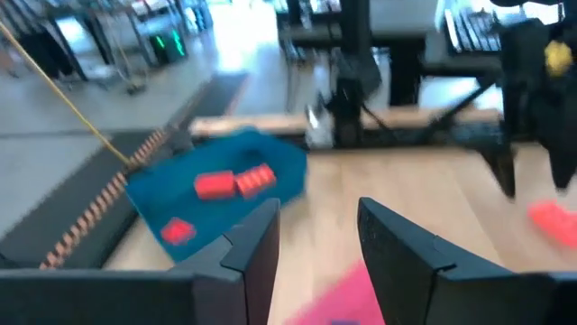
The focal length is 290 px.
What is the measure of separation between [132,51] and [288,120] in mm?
4536

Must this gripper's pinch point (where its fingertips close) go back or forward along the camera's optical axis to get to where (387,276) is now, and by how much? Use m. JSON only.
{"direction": "back", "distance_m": 0.030}

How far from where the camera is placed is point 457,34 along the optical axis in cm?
84.1

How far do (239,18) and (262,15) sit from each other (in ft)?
1.379

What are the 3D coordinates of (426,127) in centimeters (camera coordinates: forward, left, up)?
(55.6, -26.0, 7.2)

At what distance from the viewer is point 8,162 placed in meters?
2.449

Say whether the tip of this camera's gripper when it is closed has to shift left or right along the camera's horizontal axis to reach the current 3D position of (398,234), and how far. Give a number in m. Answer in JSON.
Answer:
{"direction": "right", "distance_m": 0.017}

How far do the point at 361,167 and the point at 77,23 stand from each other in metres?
4.856

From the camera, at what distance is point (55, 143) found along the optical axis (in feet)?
8.742

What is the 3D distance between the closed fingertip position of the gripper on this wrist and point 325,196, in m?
0.384

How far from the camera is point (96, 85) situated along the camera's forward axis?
3951mm

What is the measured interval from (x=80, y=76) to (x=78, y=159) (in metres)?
2.175

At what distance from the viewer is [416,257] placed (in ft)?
0.212

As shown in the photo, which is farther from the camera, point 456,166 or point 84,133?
point 84,133

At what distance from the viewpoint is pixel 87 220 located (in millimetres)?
1750

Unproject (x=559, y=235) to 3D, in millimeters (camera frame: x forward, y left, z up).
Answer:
(375, -348, -90)

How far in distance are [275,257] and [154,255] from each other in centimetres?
39.5

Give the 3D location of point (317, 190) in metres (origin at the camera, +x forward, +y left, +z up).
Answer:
(0.505, -0.046, -0.042)

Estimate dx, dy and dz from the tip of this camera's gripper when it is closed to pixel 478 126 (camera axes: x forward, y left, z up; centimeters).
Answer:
(24.3, -21.8, 6.6)

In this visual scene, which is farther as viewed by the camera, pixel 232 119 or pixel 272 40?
pixel 272 40

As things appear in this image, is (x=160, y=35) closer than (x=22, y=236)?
No

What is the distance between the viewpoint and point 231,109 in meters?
2.863

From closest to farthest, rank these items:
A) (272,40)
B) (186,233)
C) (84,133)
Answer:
(186,233) < (84,133) < (272,40)

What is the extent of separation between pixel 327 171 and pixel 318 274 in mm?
215

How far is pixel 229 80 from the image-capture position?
3.529 meters

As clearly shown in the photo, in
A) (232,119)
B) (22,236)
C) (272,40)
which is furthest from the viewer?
(272,40)

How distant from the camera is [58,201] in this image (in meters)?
1.938
